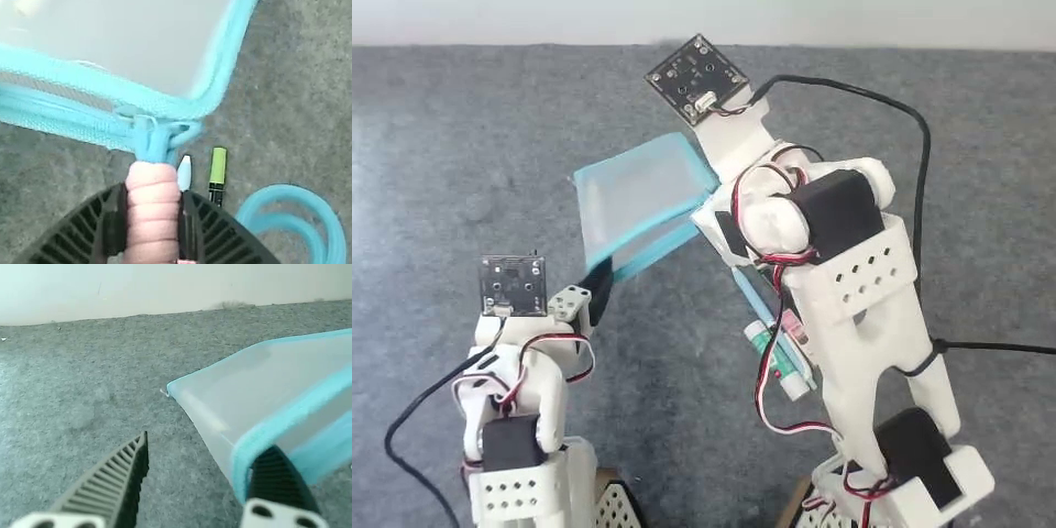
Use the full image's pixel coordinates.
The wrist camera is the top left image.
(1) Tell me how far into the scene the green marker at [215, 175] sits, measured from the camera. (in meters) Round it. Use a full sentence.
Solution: The green marker at [215, 175] appears at a camera distance of 0.31 m.
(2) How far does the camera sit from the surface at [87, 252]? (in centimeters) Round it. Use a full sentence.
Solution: Measured from the camera, the surface at [87, 252] is 10 cm away.
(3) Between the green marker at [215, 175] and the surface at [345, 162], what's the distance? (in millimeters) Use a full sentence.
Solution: The segment joining the green marker at [215, 175] and the surface at [345, 162] has a length of 99 mm.
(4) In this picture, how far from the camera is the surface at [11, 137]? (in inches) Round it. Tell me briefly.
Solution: The surface at [11, 137] sits 12 in from the camera.
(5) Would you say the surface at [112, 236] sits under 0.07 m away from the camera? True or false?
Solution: False.
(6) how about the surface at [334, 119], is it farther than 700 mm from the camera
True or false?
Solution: False.
